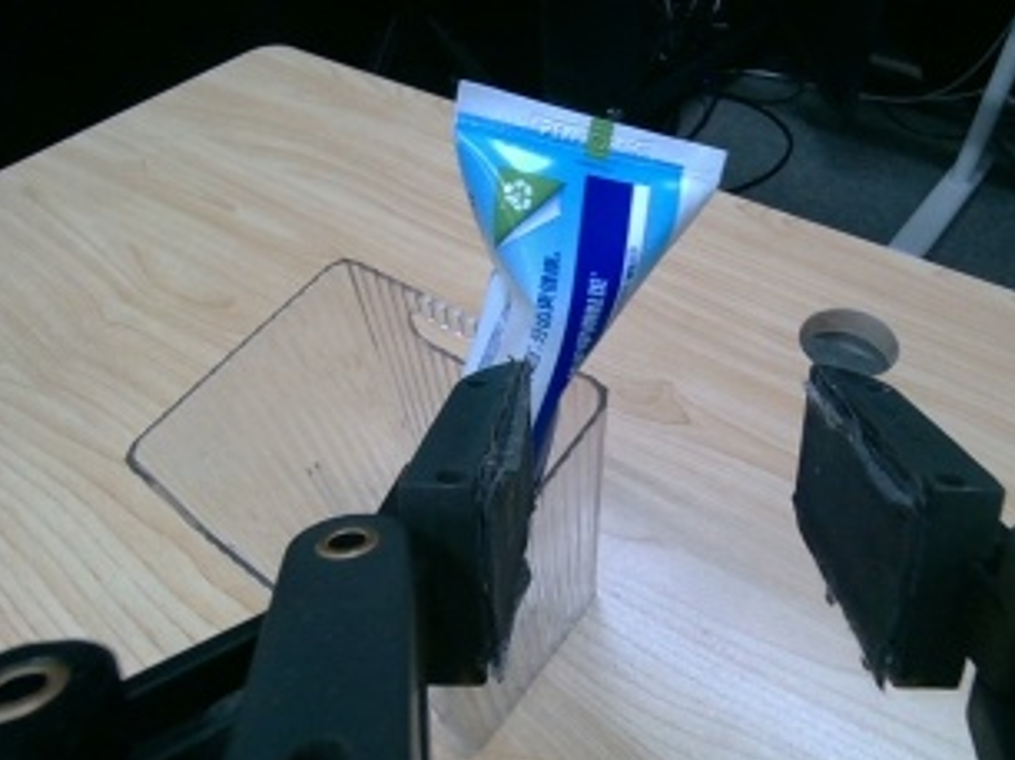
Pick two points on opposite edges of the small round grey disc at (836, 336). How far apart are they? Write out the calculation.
Physical size: about 4.9 cm
Opposite edges: (800, 329), (897, 350)
Apparent size = sqrt((897 - 800)^2 + (350 - 329)^2) = 99 px
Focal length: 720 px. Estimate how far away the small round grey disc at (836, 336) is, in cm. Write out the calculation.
Depth = focal length * physical size / apparent size = 720 * 4.9 / 99 = 35.6 cm
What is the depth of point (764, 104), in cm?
172.2
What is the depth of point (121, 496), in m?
0.317
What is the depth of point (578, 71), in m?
1.489
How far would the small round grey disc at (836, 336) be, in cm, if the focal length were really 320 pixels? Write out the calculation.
Depth = focal length * physical size / apparent size = 320 * 4.9 / 99 = 15.8 cm
